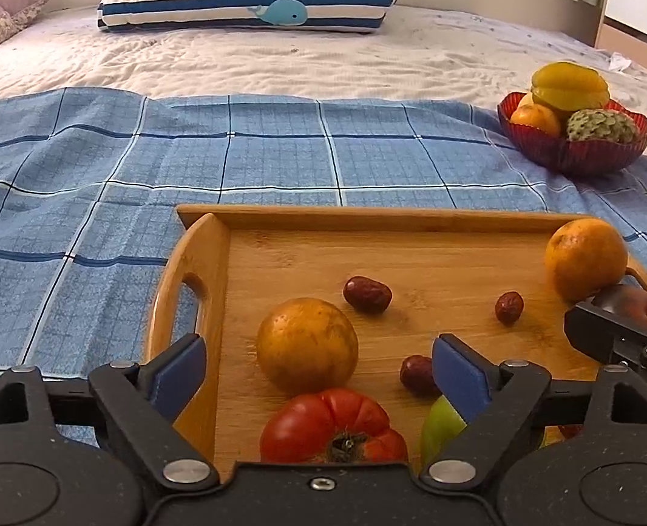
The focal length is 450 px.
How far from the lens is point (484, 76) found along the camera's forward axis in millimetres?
782

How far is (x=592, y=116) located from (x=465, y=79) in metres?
0.337

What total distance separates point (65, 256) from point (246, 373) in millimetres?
173

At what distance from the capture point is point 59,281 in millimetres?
285

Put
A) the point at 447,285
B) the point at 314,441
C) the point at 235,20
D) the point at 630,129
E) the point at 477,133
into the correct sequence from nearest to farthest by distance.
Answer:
the point at 314,441
the point at 447,285
the point at 630,129
the point at 477,133
the point at 235,20

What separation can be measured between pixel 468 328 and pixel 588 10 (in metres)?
1.771

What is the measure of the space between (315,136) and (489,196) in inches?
7.91

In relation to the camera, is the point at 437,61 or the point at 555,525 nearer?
the point at 555,525

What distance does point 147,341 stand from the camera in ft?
0.725

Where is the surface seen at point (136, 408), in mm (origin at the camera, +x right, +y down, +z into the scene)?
(-36, 29, 79)

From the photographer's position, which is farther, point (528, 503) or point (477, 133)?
point (477, 133)

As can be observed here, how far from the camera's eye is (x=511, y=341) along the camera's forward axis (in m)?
0.284

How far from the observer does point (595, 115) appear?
1.503 feet

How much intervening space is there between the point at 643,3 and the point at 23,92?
170.5 cm

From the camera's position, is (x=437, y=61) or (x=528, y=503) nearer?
(x=528, y=503)

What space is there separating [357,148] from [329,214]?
161 millimetres

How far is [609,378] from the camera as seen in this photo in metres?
0.086

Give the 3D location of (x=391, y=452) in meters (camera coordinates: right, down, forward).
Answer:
(0.029, 0.084, 0.186)

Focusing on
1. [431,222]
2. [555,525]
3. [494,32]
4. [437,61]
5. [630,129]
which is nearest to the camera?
[555,525]

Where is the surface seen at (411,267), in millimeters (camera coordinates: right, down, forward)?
(66, 4, 333)

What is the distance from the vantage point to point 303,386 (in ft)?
0.713

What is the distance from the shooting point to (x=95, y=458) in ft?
0.197

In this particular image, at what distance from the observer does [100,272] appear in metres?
0.302
